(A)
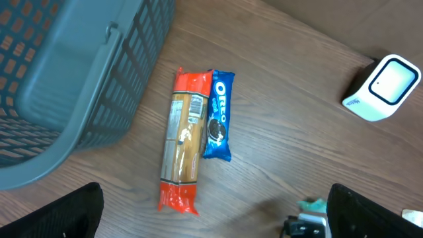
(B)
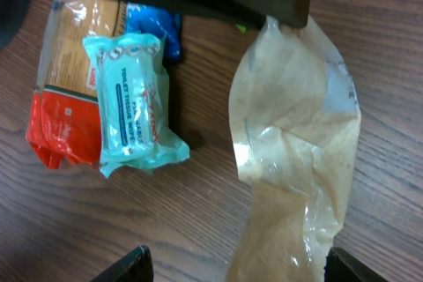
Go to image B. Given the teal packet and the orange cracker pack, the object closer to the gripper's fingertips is the teal packet.
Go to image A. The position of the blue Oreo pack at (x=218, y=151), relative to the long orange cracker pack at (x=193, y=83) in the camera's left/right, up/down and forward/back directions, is 5 cm to the right, 14 cm down and 0 cm back.
